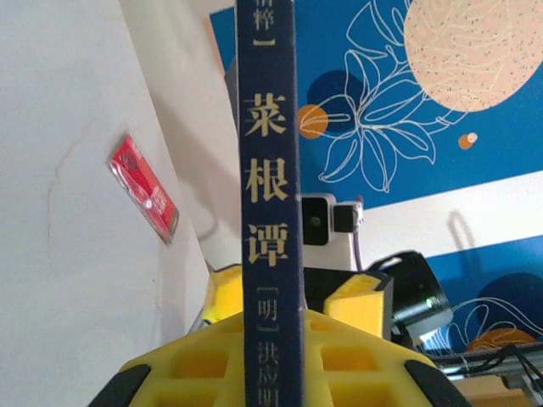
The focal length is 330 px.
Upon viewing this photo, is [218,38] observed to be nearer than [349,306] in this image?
No

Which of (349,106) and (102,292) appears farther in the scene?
(349,106)

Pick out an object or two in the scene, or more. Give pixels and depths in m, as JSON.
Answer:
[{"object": "small red packet", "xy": [145, 188], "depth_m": 0.476}]

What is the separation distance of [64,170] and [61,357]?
0.181 metres

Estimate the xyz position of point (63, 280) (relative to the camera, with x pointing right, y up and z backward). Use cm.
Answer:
(-19.7, -7.3, -31.3)

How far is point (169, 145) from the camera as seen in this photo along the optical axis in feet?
2.132

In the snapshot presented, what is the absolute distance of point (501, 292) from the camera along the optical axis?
0.662 m

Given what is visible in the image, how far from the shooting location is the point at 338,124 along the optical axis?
2.018ft

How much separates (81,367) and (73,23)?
400 mm

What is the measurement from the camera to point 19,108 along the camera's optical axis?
30.8cm

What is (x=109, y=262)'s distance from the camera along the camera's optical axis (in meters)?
0.379

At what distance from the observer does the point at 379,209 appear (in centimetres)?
64.6

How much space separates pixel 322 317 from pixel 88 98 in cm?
43.5

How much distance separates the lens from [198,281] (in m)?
0.600

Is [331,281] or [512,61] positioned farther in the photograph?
[512,61]

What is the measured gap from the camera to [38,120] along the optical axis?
32.6 cm

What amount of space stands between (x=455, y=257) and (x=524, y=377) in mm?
287

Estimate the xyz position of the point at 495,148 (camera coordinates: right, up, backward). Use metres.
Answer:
(0.405, 0.098, -0.598)
